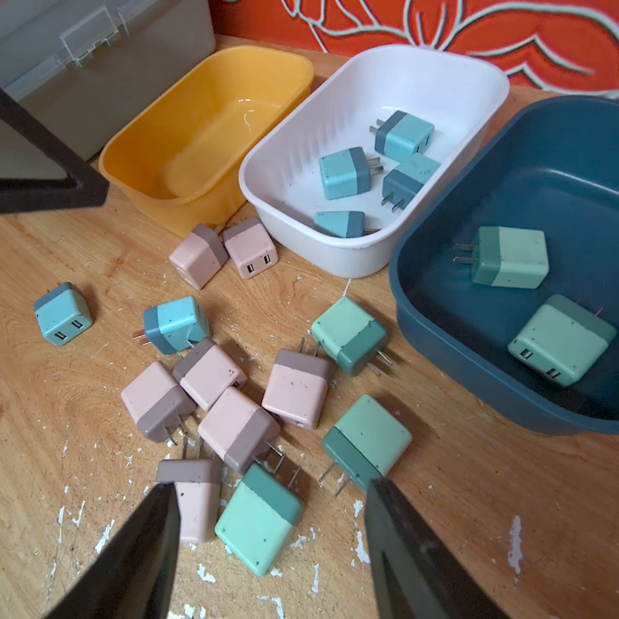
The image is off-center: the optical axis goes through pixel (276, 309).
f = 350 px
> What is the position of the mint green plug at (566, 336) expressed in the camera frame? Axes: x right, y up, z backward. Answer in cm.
(19.4, -2.2, -22.8)
